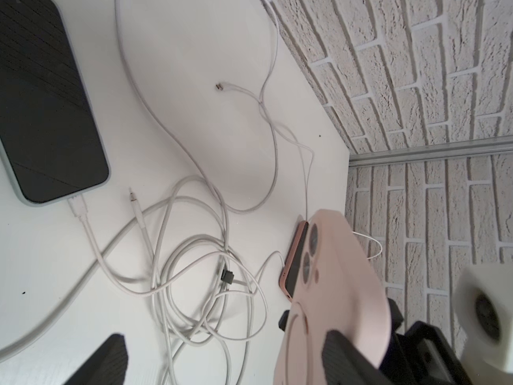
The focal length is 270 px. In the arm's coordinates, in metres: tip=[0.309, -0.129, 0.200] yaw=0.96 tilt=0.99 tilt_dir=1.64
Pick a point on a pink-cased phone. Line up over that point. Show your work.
Pink-cased phone: pixel (361, 303)
Going straight down, the gripper lands at: (47, 270)
Error right in the picture ≈ 0.027 m
Error up in the picture ≈ 0.013 m (measured in the arm's xy plane; from this camera angle, the point appears below the landing spot)
Picture right, in the arm's axes = (cos(yaw), sin(yaw)) = (cos(0.96), sin(0.96)) = (0.574, 0.819)
Picture up, in the arm's axes = (-sin(yaw), cos(yaw)) = (-0.819, 0.574)
Move = error right · picture right + error up · picture up = 0.027 · (0.574, 0.819) + 0.013 · (-0.819, 0.574) = (0.005, 0.030) m
Target = tip + move = (0.309, -0.129) + (0.005, 0.030) = (0.314, -0.099) m
Length of the move = √(0.005² + 0.030²) = 0.030 m
Lined up before moving (within 0.02 m)? 0.030 ≥ 0.02, so no
